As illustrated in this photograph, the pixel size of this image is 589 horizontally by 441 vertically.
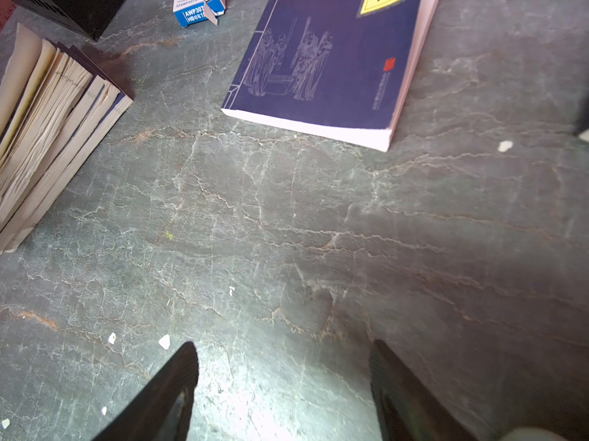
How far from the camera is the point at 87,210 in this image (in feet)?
0.719

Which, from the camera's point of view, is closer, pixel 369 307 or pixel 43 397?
pixel 369 307

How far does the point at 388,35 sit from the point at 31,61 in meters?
0.258

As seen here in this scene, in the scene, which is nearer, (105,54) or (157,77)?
(157,77)

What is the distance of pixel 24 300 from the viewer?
0.700ft

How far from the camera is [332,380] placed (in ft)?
0.461

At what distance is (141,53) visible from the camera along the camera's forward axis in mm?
252

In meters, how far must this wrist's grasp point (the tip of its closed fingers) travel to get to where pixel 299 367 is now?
0.059

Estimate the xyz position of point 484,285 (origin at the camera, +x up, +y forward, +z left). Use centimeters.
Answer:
(-3.1, 13.4, -9.8)

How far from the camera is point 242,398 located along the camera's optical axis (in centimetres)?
15.0

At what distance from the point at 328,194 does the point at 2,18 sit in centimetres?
63.3

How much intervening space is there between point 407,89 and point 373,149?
1.71 inches

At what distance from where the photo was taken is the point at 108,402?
0.559 feet

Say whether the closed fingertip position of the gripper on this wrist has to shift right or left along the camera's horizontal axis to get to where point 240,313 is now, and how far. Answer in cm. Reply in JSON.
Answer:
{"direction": "left", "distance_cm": 3.1}

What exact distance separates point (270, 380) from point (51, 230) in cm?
24.6

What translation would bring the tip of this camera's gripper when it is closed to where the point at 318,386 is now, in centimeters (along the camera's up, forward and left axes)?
(-3.8, 4.6, -1.8)

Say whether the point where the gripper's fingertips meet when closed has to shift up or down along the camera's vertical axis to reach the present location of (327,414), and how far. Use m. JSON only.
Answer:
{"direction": "down", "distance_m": 0.049}

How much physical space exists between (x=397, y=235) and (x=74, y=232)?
27.1 cm

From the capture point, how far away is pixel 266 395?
0.147 meters

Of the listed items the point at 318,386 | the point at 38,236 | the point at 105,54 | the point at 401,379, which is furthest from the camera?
the point at 105,54

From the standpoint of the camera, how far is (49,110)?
19.4 cm

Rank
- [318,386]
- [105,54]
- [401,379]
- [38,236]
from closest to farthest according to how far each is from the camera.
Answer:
[401,379]
[318,386]
[38,236]
[105,54]

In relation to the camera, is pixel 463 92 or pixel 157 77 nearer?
pixel 463 92

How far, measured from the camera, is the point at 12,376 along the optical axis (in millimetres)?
197

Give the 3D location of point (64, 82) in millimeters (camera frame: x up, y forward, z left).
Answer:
(107, 193, 191)

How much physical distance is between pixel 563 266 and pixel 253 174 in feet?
0.586

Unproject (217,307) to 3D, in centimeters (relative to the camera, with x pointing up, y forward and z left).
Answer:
(-5.5, 16.7, 5.3)
